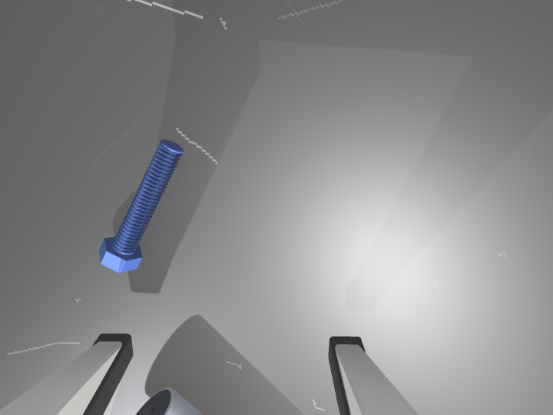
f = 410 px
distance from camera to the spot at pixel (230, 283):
114 mm
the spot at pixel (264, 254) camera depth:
110 mm
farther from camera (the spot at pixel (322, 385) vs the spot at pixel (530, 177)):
the spot at pixel (322, 385)
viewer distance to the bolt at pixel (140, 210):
99 mm
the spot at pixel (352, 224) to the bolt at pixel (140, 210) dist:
54 mm
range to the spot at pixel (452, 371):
122 mm
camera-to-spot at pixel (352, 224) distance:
107 mm
